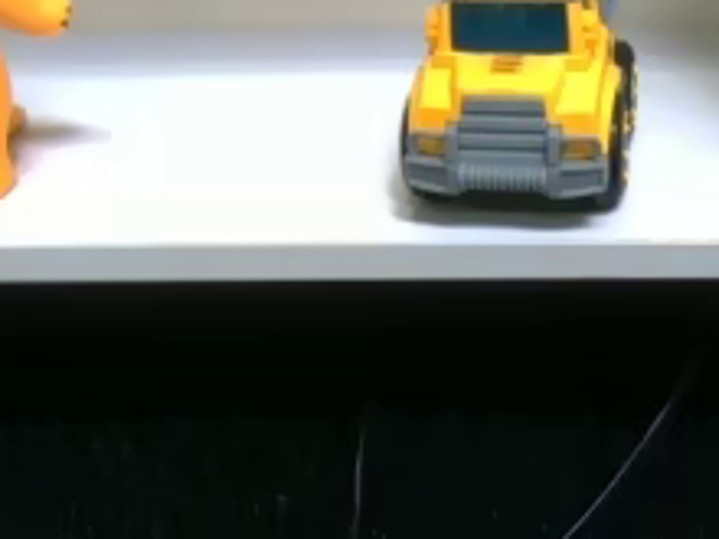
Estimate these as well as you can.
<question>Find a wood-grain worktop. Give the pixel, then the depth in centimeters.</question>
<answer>not in the image</answer>
